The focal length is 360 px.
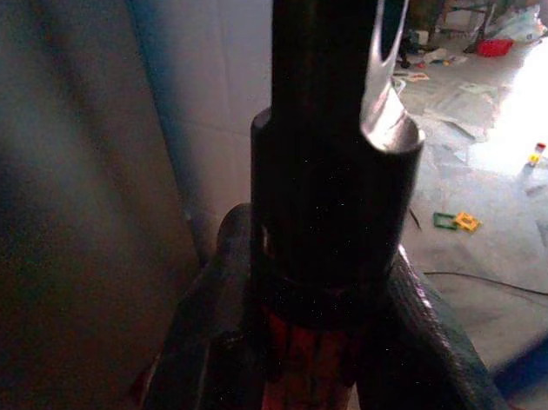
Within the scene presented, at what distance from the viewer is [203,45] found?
0.591 metres

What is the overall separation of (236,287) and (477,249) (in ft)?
3.750

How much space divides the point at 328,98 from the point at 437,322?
4.2 centimetres

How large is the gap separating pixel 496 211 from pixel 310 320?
1.311 m

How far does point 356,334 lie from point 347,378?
0.015 meters

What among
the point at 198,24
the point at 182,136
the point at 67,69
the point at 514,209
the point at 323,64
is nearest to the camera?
the point at 323,64

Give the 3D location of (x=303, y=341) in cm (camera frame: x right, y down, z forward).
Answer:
(0.5, 2.5, 6.4)

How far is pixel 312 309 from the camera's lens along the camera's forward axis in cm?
6.0

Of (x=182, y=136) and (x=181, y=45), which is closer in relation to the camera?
(x=181, y=45)

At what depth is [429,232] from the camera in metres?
1.092

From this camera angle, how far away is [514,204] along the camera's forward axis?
1176 mm

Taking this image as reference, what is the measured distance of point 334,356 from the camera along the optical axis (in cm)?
6.6

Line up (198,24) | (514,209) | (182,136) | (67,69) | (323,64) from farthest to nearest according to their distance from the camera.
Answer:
1. (514,209)
2. (182,136)
3. (198,24)
4. (67,69)
5. (323,64)

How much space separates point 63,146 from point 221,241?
0.499 meters

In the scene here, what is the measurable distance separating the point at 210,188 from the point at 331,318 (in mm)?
769

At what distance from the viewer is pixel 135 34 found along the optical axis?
1.768 ft

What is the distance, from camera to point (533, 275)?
0.950m

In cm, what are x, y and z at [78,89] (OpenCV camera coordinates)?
(-26.6, -15.8, 48.3)

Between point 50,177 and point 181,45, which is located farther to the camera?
point 181,45

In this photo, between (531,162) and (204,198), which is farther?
(531,162)

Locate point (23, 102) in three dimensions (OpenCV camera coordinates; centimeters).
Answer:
(-30.2, -12.4, 42.9)

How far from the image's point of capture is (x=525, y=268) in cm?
96.9

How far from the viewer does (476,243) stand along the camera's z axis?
1.046 metres
